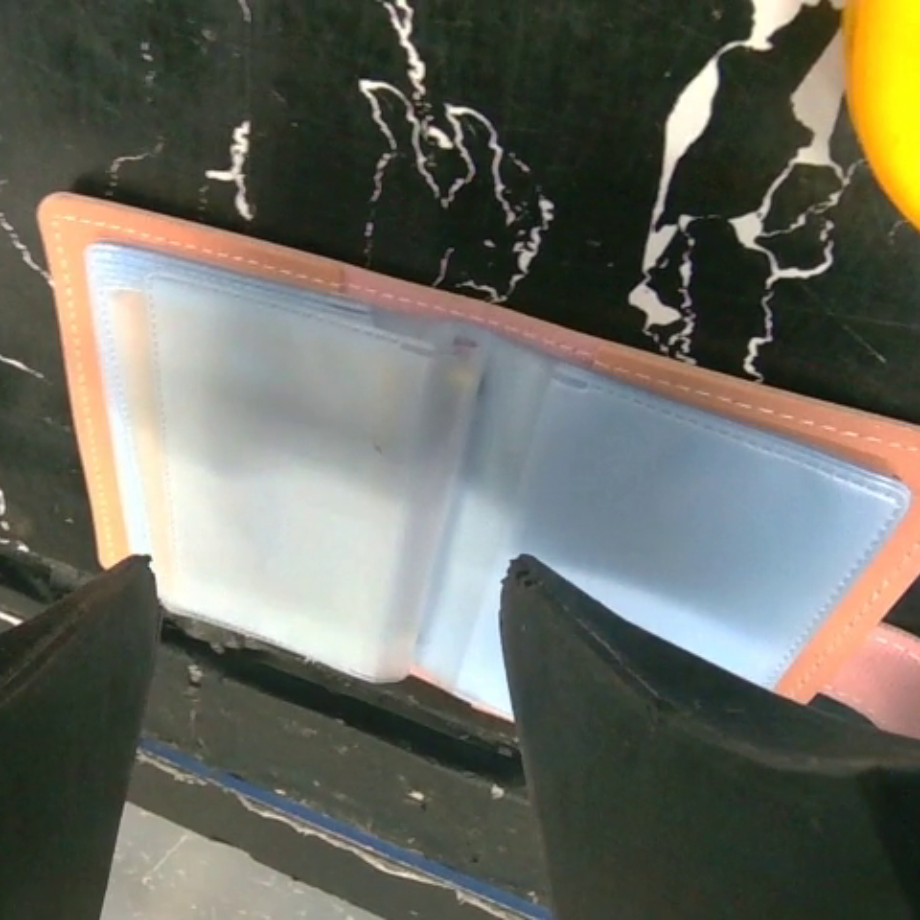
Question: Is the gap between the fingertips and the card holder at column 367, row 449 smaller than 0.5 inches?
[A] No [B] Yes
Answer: [A]

